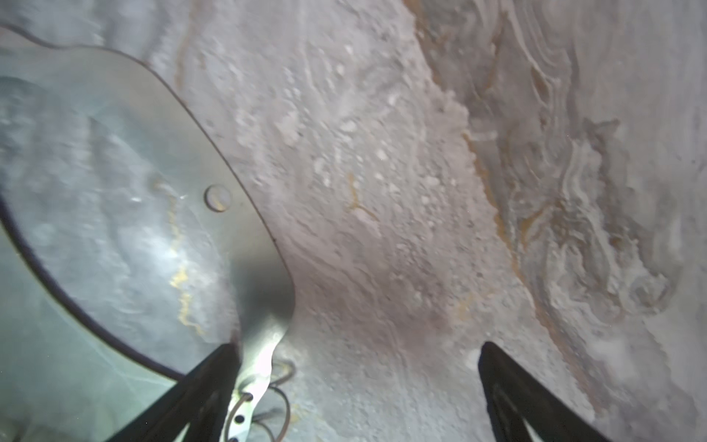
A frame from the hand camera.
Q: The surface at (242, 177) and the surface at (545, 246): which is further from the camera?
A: surface at (545, 246)
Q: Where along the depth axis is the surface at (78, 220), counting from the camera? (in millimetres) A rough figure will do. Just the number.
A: 82
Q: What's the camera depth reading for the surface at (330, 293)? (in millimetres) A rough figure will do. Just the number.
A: 100
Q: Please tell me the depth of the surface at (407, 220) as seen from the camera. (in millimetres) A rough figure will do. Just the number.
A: 100
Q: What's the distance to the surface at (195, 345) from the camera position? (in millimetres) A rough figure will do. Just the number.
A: 95
